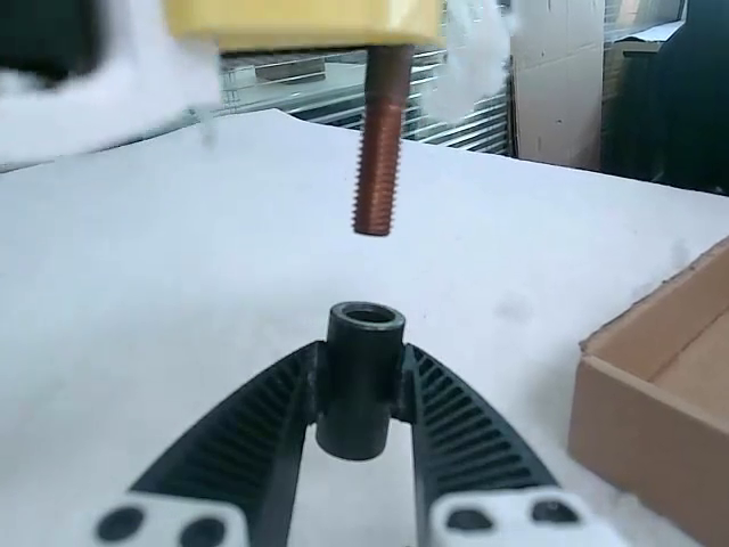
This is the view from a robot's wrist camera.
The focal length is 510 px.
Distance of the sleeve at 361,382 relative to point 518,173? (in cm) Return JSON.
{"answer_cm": 34.9}
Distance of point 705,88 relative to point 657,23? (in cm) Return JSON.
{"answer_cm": 104.2}
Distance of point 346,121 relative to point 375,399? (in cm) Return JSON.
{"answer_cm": 80.4}
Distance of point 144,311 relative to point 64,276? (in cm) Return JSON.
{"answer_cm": 7.9}
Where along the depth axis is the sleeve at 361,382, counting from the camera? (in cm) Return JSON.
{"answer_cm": 12.0}
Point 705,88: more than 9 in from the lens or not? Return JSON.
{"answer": true}
